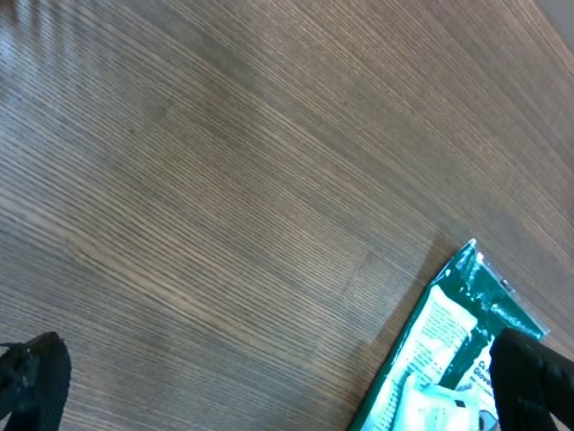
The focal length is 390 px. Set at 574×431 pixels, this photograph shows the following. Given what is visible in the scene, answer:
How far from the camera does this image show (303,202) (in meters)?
0.259

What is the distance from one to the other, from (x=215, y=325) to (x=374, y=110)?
0.185 meters

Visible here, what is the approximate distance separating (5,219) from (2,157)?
0.031m

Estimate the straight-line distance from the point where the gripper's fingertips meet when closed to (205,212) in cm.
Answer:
15.0

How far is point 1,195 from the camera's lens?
191 millimetres

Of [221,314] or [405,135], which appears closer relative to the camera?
[221,314]

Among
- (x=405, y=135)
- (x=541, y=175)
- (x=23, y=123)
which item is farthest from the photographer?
(x=541, y=175)

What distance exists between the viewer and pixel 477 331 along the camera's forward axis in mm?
314

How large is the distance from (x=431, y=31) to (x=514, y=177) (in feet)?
0.492

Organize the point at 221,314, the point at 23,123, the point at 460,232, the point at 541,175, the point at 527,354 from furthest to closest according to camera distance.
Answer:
1. the point at 541,175
2. the point at 460,232
3. the point at 221,314
4. the point at 23,123
5. the point at 527,354

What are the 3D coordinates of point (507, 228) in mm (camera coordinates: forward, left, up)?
(343, -197, -11)

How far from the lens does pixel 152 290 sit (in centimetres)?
22.0

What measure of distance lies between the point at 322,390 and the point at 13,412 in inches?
8.68

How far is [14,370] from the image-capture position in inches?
2.97

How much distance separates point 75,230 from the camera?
0.204 meters

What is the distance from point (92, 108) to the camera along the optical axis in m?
0.207

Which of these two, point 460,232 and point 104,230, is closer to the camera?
point 104,230

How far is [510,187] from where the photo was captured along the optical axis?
34.4 cm

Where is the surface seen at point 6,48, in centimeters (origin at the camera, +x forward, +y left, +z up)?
(19.1, 13.9, 8.3)

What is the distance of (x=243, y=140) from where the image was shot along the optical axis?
242 mm

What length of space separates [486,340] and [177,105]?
0.296 m

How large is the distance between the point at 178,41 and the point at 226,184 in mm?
88

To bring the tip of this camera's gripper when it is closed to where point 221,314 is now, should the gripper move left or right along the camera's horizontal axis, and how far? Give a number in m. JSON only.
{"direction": "left", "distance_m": 0.039}

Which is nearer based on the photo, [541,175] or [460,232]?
[460,232]

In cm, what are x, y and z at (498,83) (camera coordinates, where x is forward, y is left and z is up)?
(33.8, -18.5, 11.6)

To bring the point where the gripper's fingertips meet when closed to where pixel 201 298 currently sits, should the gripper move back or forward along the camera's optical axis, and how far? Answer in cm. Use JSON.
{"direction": "forward", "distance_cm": 13.6}

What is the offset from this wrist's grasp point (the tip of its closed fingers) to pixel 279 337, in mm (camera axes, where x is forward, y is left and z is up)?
(157, 5, -45)
